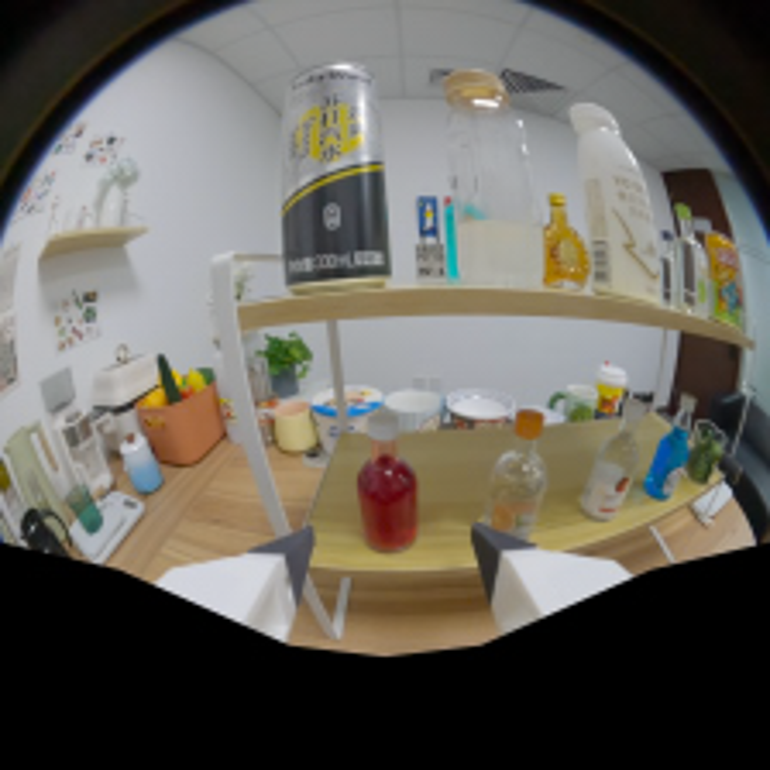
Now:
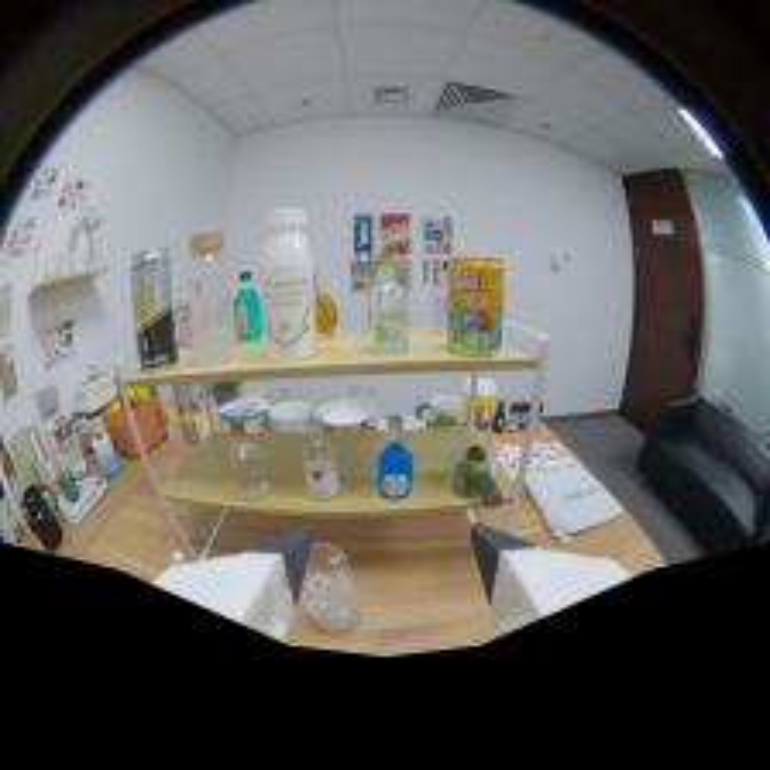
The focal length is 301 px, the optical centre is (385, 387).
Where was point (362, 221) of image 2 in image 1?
[427, 204]
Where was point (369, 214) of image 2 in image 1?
[434, 197]
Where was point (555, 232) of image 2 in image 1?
hidden
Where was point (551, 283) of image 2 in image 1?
hidden
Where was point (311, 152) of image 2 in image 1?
hidden
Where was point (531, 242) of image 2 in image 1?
hidden
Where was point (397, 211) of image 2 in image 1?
hidden
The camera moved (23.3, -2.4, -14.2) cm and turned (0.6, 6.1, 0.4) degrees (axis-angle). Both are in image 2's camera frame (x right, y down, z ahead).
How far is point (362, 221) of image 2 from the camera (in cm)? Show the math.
Same point in image 1: (427, 204)
Lens distortion: too large to triangulate
Depth by eye ≈ 180.5 cm
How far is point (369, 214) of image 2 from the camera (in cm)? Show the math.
Same point in image 1: (434, 197)
Lens distortion: too large to triangulate
Depth by eye ≈ 178.5 cm
